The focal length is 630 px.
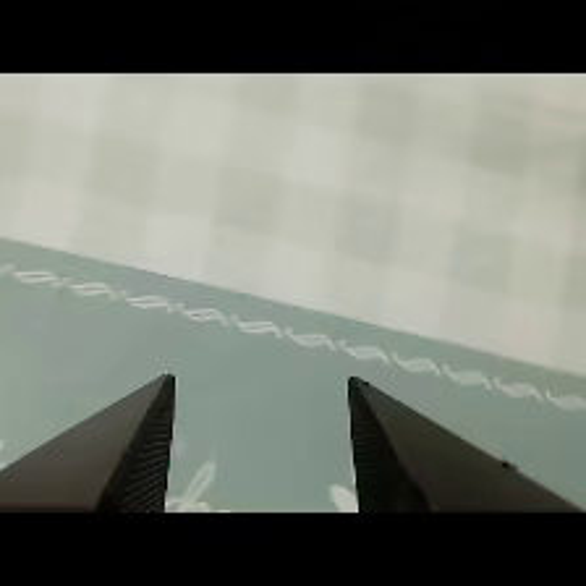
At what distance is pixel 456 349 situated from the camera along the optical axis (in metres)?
0.405

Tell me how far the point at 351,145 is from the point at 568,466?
250mm

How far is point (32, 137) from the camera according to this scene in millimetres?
390

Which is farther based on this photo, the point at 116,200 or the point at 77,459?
the point at 116,200

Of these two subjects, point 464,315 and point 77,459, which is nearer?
point 77,459

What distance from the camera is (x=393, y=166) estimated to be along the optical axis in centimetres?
41.0

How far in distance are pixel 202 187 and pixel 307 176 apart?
0.067 m

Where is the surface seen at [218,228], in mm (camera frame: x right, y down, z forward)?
(-34, -47, 395)

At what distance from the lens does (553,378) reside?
40.9 centimetres

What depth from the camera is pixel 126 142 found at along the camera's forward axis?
0.394 meters

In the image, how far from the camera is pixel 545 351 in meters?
0.410

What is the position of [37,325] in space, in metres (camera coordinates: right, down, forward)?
(-0.142, 0.014, 0.379)

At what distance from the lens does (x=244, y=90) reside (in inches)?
15.92

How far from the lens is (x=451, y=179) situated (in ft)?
1.355

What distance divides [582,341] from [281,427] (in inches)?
8.11

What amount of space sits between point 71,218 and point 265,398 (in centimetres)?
16.3

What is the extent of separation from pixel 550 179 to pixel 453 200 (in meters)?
0.069

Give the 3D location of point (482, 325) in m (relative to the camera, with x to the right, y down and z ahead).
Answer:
(0.136, 0.015, 0.408)

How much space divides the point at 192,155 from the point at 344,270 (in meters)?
0.121

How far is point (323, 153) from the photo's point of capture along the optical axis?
0.405 metres

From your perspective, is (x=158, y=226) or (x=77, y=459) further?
(x=158, y=226)
